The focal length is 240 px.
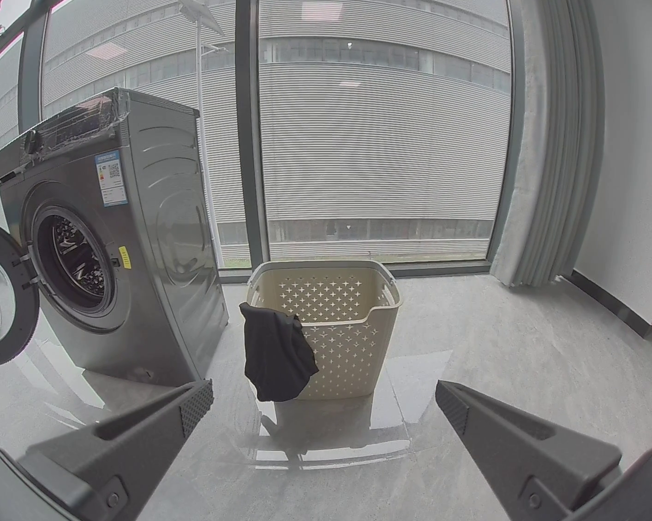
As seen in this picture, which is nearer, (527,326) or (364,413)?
(364,413)

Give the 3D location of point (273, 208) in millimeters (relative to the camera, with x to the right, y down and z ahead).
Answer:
(-271, -273, 1210)

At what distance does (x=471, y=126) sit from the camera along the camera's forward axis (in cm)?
110.6

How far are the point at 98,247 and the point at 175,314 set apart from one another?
25.9cm

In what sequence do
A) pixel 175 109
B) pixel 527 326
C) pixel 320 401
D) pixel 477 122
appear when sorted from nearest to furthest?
pixel 175 109
pixel 320 401
pixel 527 326
pixel 477 122

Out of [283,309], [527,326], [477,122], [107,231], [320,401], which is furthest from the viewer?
[477,122]

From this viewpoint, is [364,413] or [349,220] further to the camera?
[349,220]

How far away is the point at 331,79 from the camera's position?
971 mm

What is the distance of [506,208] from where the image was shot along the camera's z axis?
126.3cm

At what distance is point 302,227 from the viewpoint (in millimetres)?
1272

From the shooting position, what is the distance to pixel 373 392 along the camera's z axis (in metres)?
0.684

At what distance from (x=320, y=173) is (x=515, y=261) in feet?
3.847

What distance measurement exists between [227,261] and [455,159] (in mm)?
1404

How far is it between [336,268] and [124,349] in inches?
27.99

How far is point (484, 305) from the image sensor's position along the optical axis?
1092 mm

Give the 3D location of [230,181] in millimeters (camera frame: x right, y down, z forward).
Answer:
(-464, -384, 1081)

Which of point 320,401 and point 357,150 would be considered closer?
point 320,401

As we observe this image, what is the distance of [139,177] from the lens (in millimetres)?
410

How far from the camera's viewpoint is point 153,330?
53.0 cm

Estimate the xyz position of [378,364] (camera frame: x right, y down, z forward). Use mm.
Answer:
(142, 278, 604)

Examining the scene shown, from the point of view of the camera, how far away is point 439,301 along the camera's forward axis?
3.753 ft

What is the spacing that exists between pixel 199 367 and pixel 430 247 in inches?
53.03
